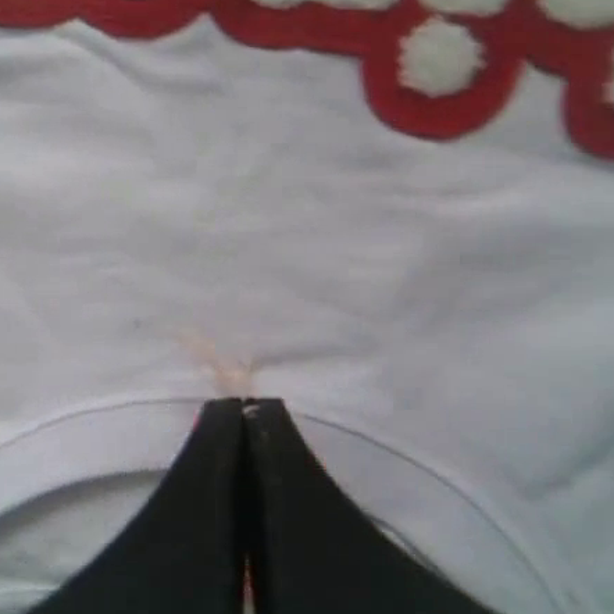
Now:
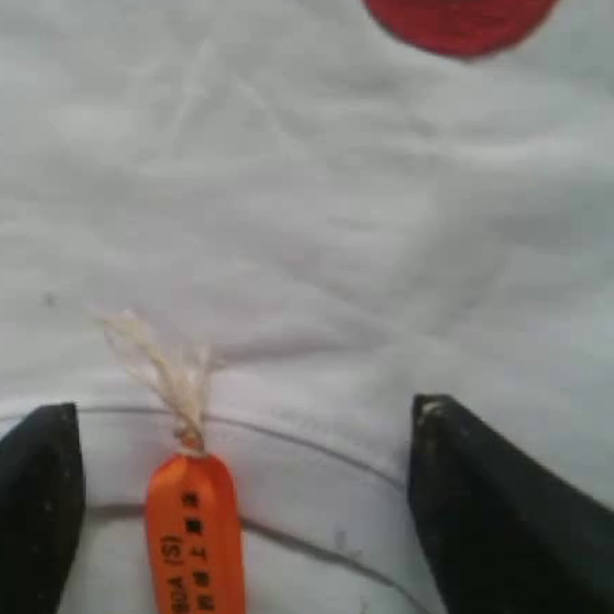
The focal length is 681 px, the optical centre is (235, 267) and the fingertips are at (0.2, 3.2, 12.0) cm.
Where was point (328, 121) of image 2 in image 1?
[342, 188]
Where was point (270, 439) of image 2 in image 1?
[299, 420]
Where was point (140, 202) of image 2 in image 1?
[203, 250]
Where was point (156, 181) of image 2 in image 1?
[215, 234]
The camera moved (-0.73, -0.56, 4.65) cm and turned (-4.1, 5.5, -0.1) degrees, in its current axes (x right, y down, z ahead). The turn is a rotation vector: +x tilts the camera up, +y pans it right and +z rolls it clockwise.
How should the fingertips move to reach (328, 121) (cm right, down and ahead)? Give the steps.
Same point in image 1: (342, 188)
Lens distortion: small
With the camera's turn undone = (342, 188) rotated by (4.1, -5.5, 0.1) degrees = (277, 139)
Disparity in x = 277 - 328 = -51 px
Pixels from centre = 277 - 235 = 42 px
Depth = (focal length * move right - pixels from centre * move ahead) / disparity = (681 * (-0.73) - 42 * 4.65) / (-51) = (-497.13 - 195.3) / (-51) = -692.43 / (-51) = 13.6 cm
Right of the camera = (x - centre x) * depth / focal length = (328 - 235) * 13.6 / 681 = 1.9 cm
Down from the camera = (y - centre y) * depth / focal length = (121 - 267) * 13.6 / 681 = -2.9 cm
Offset = (right, down, depth) - fingertips = (1.9, -2.9, 13.6) - (0.2, 3.2, 12.0) = (1.7, -6.1, 1.6) cm
Between the fingers? no
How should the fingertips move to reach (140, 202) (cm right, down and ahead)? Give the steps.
Same point in image 1: (203, 250)
Lens distortion: small
With the camera's turn undone = (203, 250) rotated by (4.1, -5.5, 0.1) degrees = (137, 201)
Disparity in x = 137 - 140 = -3 px, too small to triangulate
Depth ≈ 13.7 cm
Right of the camera = (x - centre x) * depth / focal length = (140 - 235) * 13.7 / 681 = -1.9 cm
Down from the camera = (y - centre y) * depth / focal length = (202 - 267) * 13.7 / 681 = -1.3 cm
Offset = (right, down, depth) - fingertips = (-1.9, -1.3, 13.7) - (0.2, 3.2, 12.0) = (-2.1, -4.5, 1.7) cm
Between the fingers? no
